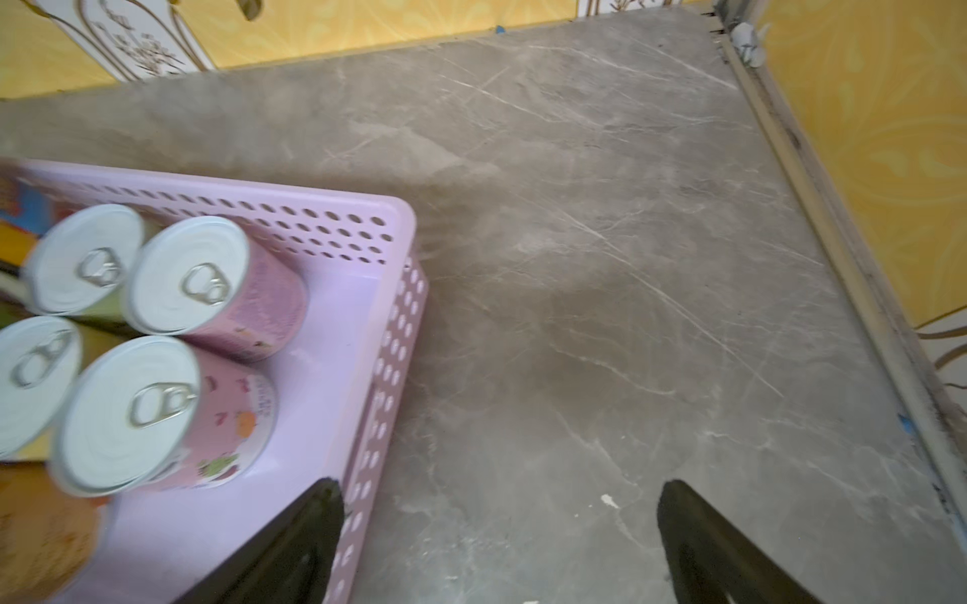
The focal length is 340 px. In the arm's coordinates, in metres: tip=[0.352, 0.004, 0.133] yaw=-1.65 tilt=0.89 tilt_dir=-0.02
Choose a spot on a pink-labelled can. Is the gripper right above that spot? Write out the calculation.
Pink-labelled can: at (209, 290)
Spot straight below the gripper: (508, 483)
Offset right in the image ~ -0.178 m
Offset up in the image ~ 0.097 m
Image right, in the arm's axes = (cos(yaw), sin(yaw)) = (cos(-1.65), sin(-1.65)) = (-0.079, -0.997)
Image up, in the arm's axes = (-sin(yaw), cos(yaw)) = (0.997, -0.079)
Move = offset right * image right + offset up * image up = -0.178 * (-0.079, -0.997) + 0.097 * (0.997, -0.079) = (0.111, 0.170) m
Goal = tip + move = (0.352, 0.004) + (0.111, 0.170) = (0.463, 0.174) m
Length of the move = sqrt(0.111**2 + 0.170**2) = 0.203 m
Lined up (within 0.02 m)? 0.203 >= 0.02, so no
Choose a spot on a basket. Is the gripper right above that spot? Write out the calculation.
Basket: at (340, 235)
Spot straight below the gripper: (508, 483)
Offset right in the image ~ -0.110 m
Offset up in the image ~ 0.141 m
Image right, in the arm's axes = (cos(yaw), sin(yaw)) = (cos(-1.65), sin(-1.65)) = (-0.079, -0.997)
Image up, in the arm's axes = (-sin(yaw), cos(yaw)) = (0.997, -0.079)
Move = offset right * image right + offset up * image up = -0.110 * (-0.079, -0.997) + 0.141 * (0.997, -0.079) = (0.149, 0.099) m
Goal = tip + move = (0.352, 0.004) + (0.149, 0.099) = (0.501, 0.103) m
Length of the move = sqrt(0.149**2 + 0.099**2) = 0.179 m
Lined up (within 0.02 m)? 0.179 >= 0.02, so no
